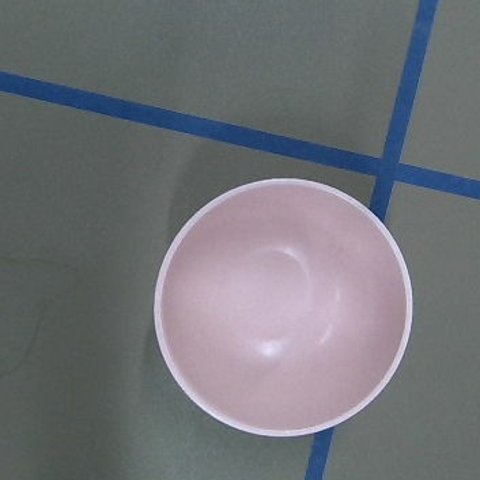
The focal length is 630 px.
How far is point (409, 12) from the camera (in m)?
0.347
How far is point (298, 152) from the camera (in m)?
0.353
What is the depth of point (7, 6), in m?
0.339
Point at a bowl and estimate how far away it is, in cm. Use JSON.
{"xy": [282, 307], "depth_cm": 34.9}
